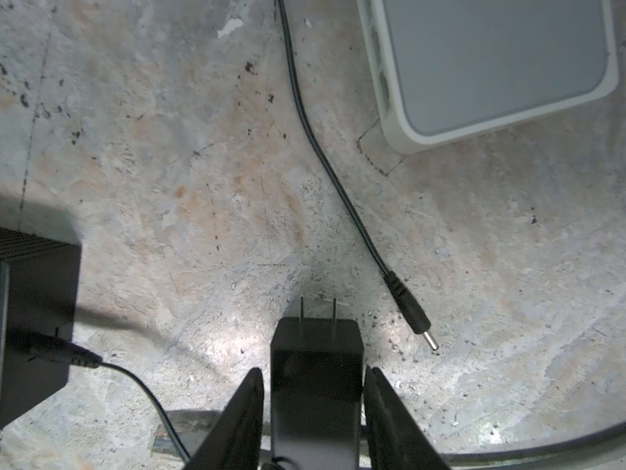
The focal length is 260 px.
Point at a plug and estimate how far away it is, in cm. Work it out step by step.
Position in the image: (408, 304)
Edge pixels: (387, 274), (437, 349)
Size in the image = sqrt((437 - 387)**2 + (349 - 274)**2) = 90 px
Real size ~ 4.0 cm
Depth = focal length * real size / size in the image = 260 * 4.0 / 90 = 11.6 cm
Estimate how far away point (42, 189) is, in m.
0.118
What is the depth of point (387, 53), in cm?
8.6
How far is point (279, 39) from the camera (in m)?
0.107
